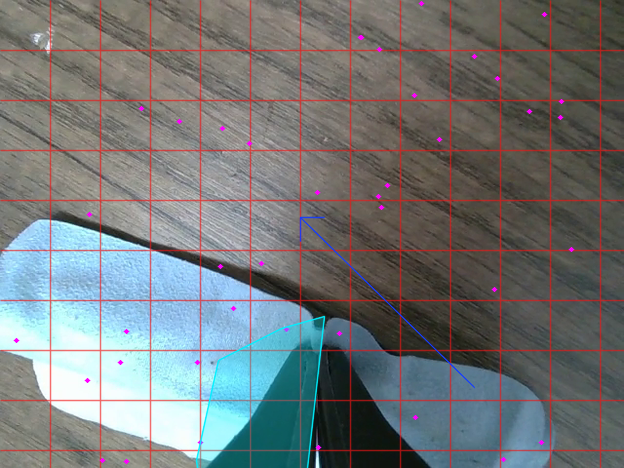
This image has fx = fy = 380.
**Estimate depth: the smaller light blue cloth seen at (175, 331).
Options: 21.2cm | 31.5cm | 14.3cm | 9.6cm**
9.6cm

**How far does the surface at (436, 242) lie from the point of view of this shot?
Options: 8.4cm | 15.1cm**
8.4cm

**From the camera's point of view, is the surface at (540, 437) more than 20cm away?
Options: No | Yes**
No

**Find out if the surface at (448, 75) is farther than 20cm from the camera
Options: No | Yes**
No

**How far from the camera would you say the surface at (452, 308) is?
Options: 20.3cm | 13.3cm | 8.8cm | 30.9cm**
8.8cm

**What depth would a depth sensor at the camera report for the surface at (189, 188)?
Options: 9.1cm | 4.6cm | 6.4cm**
9.1cm

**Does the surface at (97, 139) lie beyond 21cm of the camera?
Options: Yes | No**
No

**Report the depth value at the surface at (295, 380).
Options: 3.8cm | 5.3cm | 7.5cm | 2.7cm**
7.5cm

